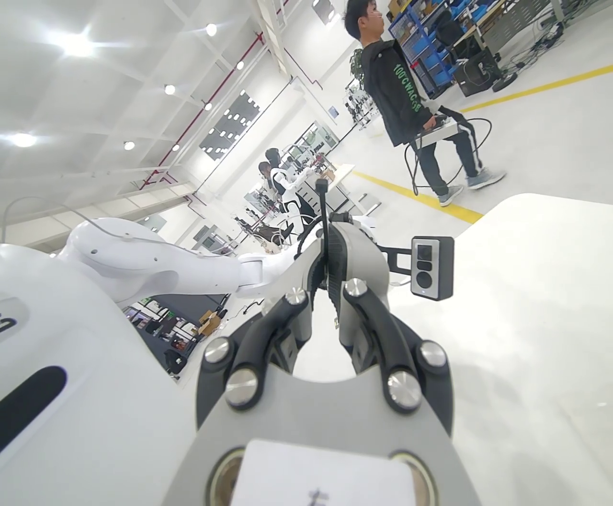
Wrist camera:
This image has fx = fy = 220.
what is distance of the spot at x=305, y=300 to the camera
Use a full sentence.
Seen from the camera, the spot at x=305, y=300 lies at a depth of 0.09m.
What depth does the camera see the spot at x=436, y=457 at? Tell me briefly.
The scene depth at the spot at x=436, y=457 is 0.05m.
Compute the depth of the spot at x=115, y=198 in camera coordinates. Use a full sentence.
From the look of it, the spot at x=115, y=198 is 5.19m from the camera.
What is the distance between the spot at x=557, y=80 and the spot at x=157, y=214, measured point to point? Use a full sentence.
From the spot at x=557, y=80 to the spot at x=157, y=214 it is 7.98m.
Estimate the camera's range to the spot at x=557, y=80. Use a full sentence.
In camera coordinates, the spot at x=557, y=80 has a depth of 1.95m.
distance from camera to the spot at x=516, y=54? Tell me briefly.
The depth of the spot at x=516, y=54 is 2.90m.
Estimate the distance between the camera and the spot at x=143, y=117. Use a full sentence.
Relative to the camera, the spot at x=143, y=117 sits at a depth of 4.72m.
